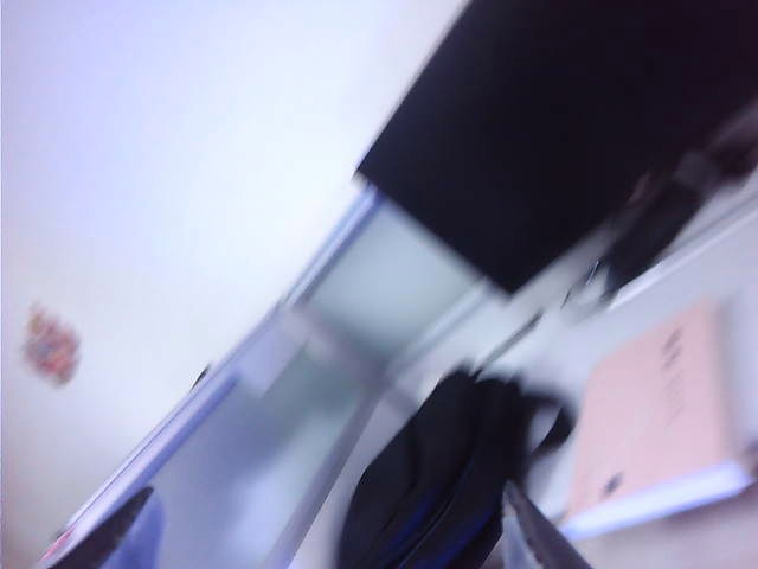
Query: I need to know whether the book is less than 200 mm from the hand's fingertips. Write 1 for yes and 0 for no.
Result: 0
